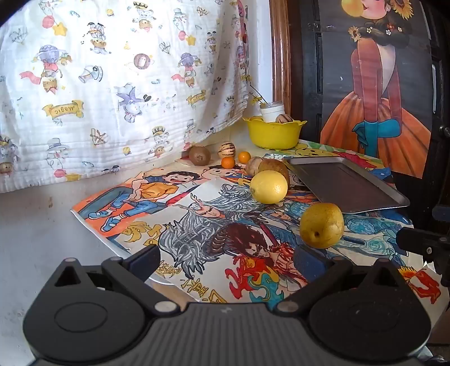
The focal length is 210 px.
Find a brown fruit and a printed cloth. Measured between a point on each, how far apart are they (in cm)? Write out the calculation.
Brown fruit: pixel (199, 154), depth ≈ 49.7 cm
Printed cloth: pixel (107, 85), depth ≈ 27.6 cm
Difference in the image plane ≈ 16.2 cm
Depth difference = 49.7 - 27.6 = 22.1 cm
Total distance = √(difference in the image plane² + depth difference²) = √(16.2² + 22.1²) = 27.4 cm
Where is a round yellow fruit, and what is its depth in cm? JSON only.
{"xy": [322, 220], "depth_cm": 20.2}
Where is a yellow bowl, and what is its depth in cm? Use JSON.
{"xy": [278, 136], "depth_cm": 61.9}
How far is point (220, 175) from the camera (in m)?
0.45
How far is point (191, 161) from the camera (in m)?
0.53
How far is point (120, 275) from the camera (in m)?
0.07
